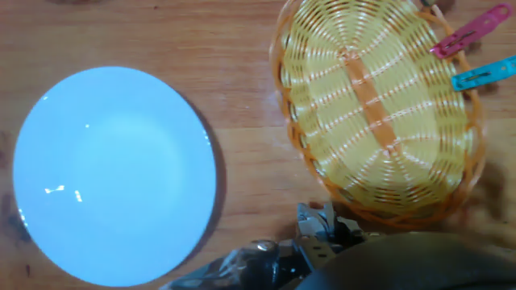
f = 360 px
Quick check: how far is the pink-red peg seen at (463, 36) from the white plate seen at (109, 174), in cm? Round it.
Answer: 34
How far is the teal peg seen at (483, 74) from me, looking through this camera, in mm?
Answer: 285
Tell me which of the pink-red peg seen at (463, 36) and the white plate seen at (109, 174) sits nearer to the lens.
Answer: pink-red peg
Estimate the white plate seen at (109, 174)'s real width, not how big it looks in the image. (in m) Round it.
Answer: 0.20
